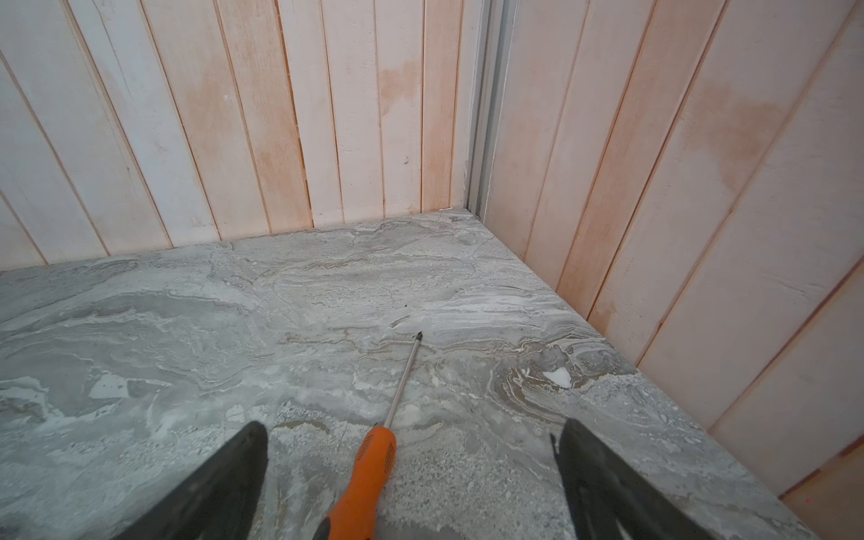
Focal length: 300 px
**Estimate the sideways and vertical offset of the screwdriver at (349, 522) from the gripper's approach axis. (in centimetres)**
The gripper should go 2.9 cm left and 8.5 cm down.

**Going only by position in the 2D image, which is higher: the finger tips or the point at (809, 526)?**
The finger tips are higher in the 2D image.

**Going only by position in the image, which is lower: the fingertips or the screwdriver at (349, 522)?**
The screwdriver at (349, 522) is lower in the image.

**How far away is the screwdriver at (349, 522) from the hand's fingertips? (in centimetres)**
The screwdriver at (349, 522) is 9.2 cm away.

